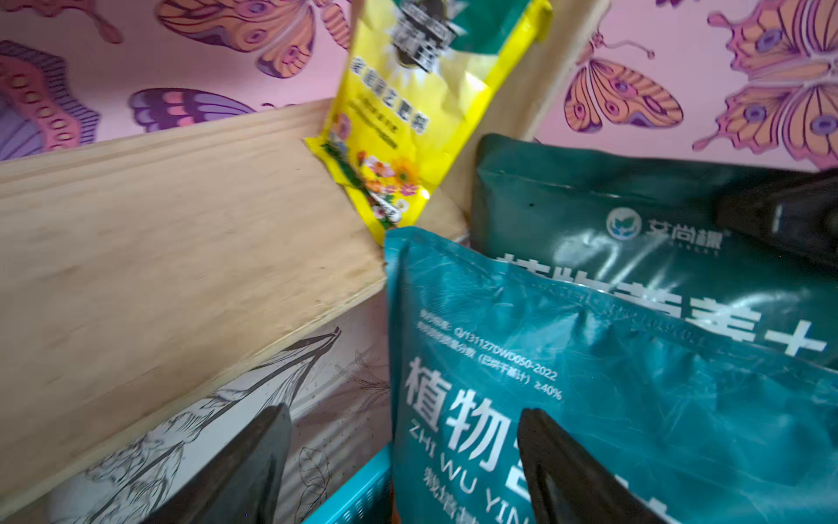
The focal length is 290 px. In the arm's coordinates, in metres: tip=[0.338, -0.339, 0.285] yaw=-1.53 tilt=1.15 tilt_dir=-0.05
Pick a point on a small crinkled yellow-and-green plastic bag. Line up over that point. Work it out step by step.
Small crinkled yellow-and-green plastic bag: at (434, 53)
Spot straight below the gripper: (365, 472)
Gap right in the picture ≈ 0.009 m
Gap up in the picture ≈ 0.163 m
Picture right, in the arm's axes = (cos(yaw), sin(yaw)) = (cos(-1.53), sin(-1.53)) = (0.041, -0.999)
Picture up, in the arm's axes = (-sin(yaw), cos(yaw)) = (0.999, 0.041)
Move = gap right × picture right + gap up × picture up = 0.009 × (0.041, -0.999) + 0.163 × (0.999, 0.041) = (0.163, -0.002) m
New position = tip + move = (0.338, -0.339) + (0.163, -0.002) = (0.501, -0.341) m
Length of the move = √(0.163² + (-0.002)²) = 0.163 m
Lined up to begin with (within 0.02 m)? 0.163 ≥ 0.02, so no
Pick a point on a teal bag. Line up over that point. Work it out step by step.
Teal bag: at (702, 415)
Spot straight below the gripper: (365, 472)
Gap right in the picture ≈ 0.114 m
Gap up in the picture ≈ 0.004 m
Picture right, in the arm's axes = (cos(yaw), sin(yaw)) = (cos(-1.53), sin(-1.53)) = (0.041, -0.999)
Picture up, in the arm's axes = (-sin(yaw), cos(yaw)) = (0.999, 0.041)
Move = gap right × picture right + gap up × picture up = 0.114 × (0.041, -0.999) + 0.004 × (0.999, 0.041) = (0.009, -0.114) m
New position = tip + move = (0.338, -0.339) + (0.009, -0.114) = (0.347, -0.453) m
Length of the move = √(0.009² + (-0.114)²) = 0.114 m
Lined up to begin with (within 0.02 m)? 0.114 ≥ 0.02, so no
